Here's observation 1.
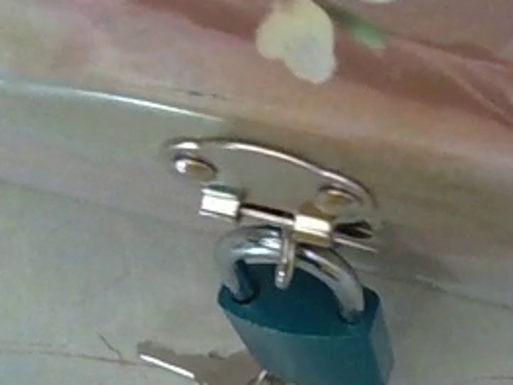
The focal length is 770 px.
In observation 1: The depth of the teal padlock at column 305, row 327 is 11.0 centimetres.
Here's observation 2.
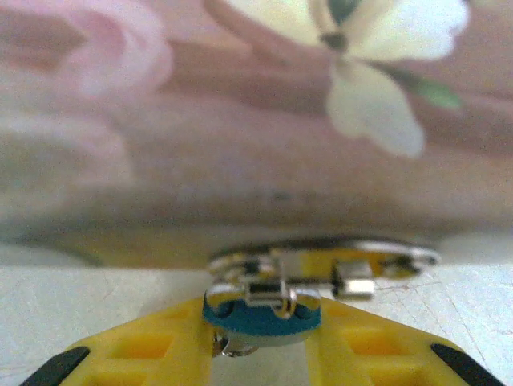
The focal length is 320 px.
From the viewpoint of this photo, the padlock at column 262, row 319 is 7.0 centimetres away.
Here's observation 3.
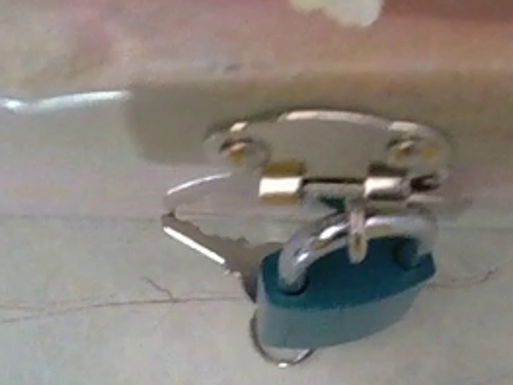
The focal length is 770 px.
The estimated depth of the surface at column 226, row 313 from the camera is 14.9 centimetres.
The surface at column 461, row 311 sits 13.8 centimetres from the camera.
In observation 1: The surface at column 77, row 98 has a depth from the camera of 7.9 centimetres.
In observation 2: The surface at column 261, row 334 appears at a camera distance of 6.8 centimetres.
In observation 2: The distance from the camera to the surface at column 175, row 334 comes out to 7.0 centimetres.
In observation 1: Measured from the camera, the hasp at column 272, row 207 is 9.1 centimetres away.
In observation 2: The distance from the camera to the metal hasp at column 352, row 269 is 4.8 centimetres.
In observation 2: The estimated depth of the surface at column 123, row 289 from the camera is 9.9 centimetres.
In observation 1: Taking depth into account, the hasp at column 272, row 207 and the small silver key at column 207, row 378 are 7.2 centimetres apart.
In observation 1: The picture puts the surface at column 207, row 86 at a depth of 7.5 centimetres.
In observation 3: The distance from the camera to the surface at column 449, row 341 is 13.8 centimetres.
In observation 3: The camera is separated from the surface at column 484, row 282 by 13.8 centimetres.
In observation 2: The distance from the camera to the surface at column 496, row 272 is 11.8 centimetres.
